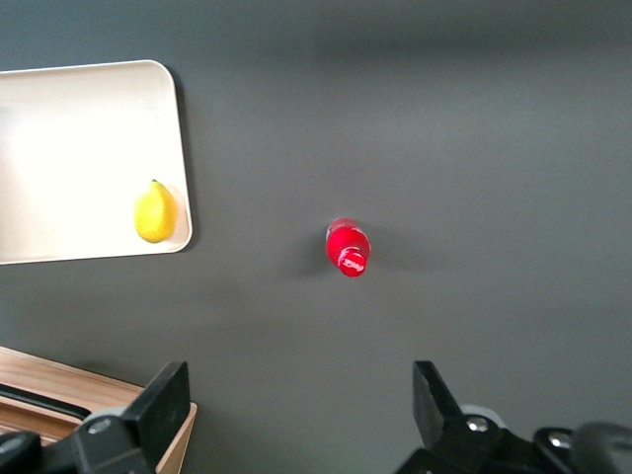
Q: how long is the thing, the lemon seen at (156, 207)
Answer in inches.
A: I'd say 3.2 in.
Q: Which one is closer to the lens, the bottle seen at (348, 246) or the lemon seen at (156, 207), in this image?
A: The bottle, I think.
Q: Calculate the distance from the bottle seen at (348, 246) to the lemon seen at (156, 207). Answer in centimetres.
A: It comes to 27.4 cm.
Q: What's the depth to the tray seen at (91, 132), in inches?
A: Close to 20.7 in.
